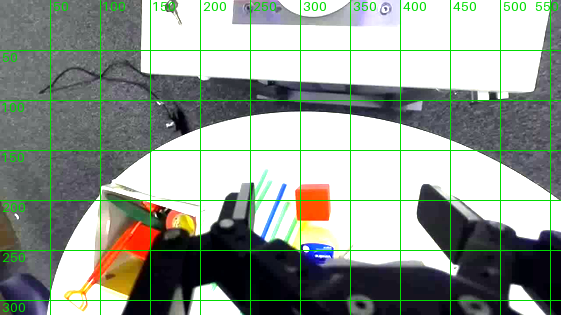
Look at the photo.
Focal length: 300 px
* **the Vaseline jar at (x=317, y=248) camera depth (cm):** 47
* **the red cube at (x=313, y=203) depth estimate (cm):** 45
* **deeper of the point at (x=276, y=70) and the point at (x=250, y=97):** point at (x=250, y=97)
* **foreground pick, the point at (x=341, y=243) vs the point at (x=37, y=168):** point at (x=341, y=243)
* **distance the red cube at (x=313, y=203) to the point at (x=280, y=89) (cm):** 79
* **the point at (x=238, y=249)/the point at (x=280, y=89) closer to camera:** point at (x=238, y=249)
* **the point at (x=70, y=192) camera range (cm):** 157
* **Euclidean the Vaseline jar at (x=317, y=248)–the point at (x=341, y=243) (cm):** 6
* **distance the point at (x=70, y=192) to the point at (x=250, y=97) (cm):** 110
